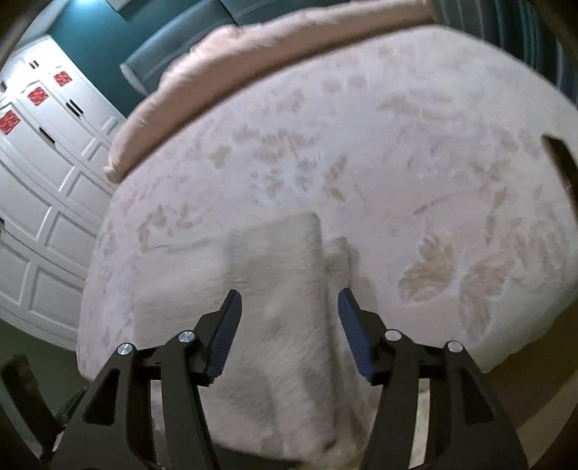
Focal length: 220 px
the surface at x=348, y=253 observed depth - 193 mm
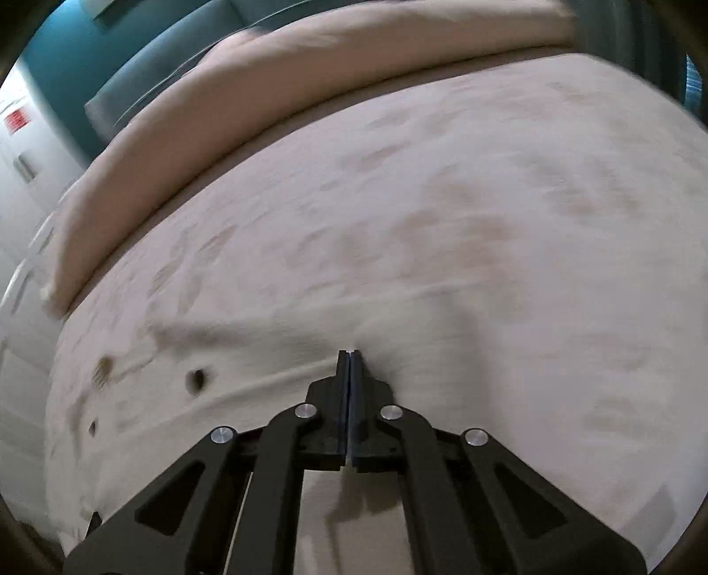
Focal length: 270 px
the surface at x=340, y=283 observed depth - 148 mm
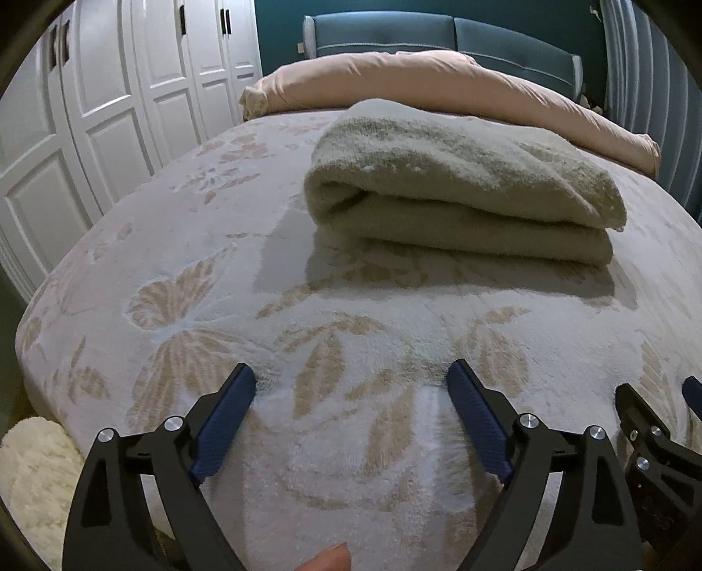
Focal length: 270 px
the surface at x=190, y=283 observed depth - 156 mm
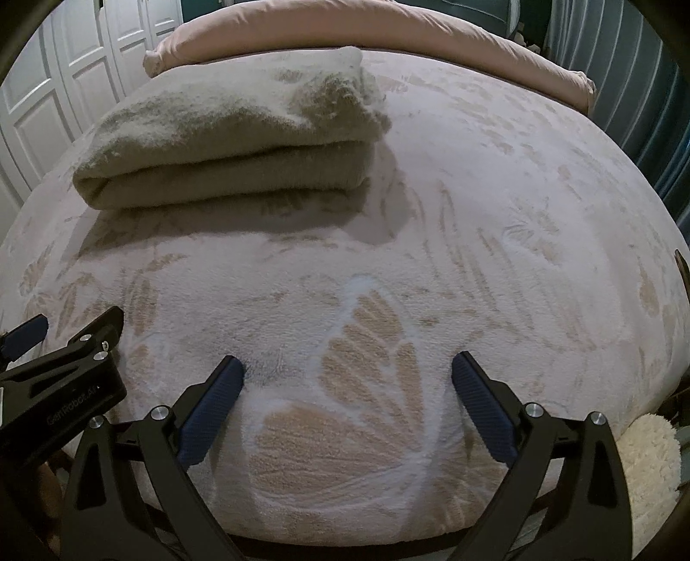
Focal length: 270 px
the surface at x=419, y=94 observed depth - 267 mm
